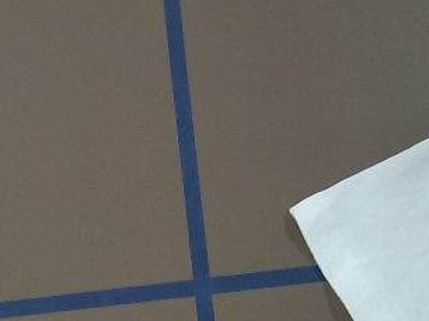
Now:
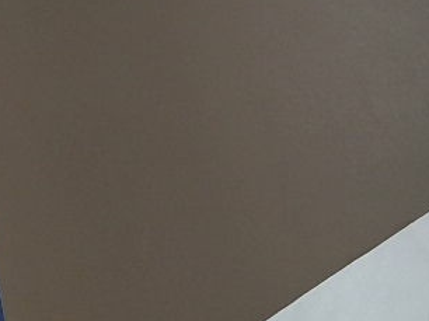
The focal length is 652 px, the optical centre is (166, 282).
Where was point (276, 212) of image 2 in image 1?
out of view
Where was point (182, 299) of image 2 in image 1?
[376, 89]
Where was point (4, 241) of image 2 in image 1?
[194, 13]
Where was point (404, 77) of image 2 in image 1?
out of view
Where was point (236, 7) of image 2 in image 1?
out of view
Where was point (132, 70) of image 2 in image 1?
out of view
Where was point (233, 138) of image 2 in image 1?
out of view
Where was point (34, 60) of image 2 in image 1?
out of view
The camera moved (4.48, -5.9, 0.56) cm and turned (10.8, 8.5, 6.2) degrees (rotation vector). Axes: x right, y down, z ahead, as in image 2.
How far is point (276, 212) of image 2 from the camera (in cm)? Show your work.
Same point in image 1: out of view, so can't triangulate
Estimated depth ≈ 43.0 cm
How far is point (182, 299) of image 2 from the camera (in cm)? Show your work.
Same point in image 1: (376, 89)
Lens distortion: small
With the camera's turn undone = (376, 89) rotated by (-10.8, -8.5, -6.2) degrees = (254, 206)
Shift in y = 206 - 299 = -93 px
Pixels from centre = 206 - 282 = -76 px
Depth = (focal length × move down - pixels from centre × move ahead) / shift = (652 × (-5.9) - (-76) × 0.56) / (-93) = (-3846.8 - (-42.56)) / (-93) = -3804.24 / (-93) = 40.9 cm
